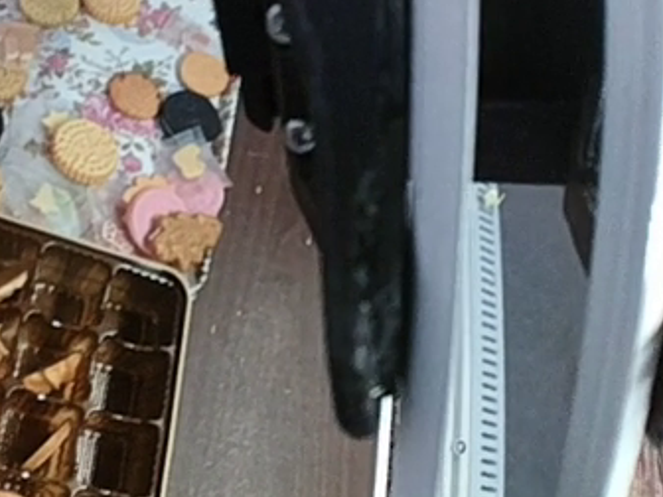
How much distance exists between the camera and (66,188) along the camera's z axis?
0.405 m

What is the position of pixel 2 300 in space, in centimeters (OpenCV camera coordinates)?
(-17.8, 2.9, 32.9)

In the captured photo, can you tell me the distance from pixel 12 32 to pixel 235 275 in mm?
244

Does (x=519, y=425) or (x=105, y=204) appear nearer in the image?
(x=105, y=204)

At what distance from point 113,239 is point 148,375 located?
0.099m

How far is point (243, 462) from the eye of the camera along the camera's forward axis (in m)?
0.412

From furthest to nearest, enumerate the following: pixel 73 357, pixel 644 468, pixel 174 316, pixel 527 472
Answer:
pixel 644 468
pixel 527 472
pixel 174 316
pixel 73 357

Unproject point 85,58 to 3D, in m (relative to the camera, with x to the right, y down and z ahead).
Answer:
(-0.184, -0.143, 0.461)

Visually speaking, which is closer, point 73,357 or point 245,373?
point 73,357

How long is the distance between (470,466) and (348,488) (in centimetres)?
11.5

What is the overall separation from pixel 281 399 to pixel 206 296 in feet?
0.284

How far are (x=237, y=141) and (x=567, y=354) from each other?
1.225 feet

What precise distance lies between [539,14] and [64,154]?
36.7 centimetres

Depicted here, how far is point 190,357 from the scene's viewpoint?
1.380ft

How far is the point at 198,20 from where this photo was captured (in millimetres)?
537

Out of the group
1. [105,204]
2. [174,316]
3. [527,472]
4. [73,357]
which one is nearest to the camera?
[73,357]

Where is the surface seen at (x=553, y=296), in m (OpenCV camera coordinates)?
(0.222, 0.049, 0.641)

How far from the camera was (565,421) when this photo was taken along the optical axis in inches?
22.85

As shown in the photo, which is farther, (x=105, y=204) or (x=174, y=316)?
(x=105, y=204)

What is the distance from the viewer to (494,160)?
128 mm

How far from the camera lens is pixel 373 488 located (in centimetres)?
45.4

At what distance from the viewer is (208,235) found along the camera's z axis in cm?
43.3

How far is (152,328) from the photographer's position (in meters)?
0.369
